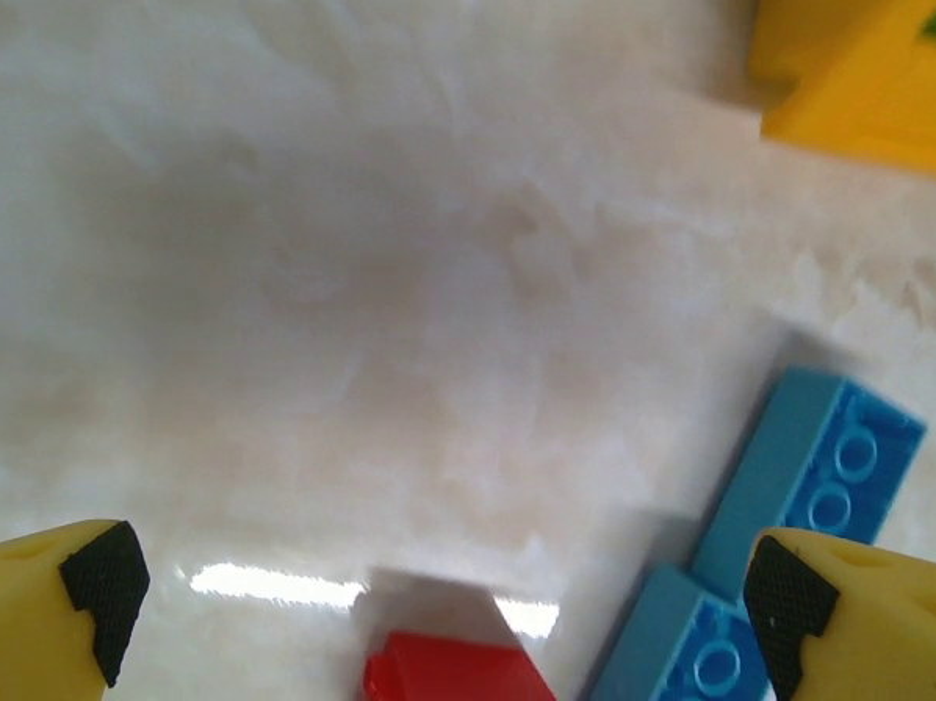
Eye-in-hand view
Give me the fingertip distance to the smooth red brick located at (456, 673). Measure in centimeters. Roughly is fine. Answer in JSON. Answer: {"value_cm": 7}
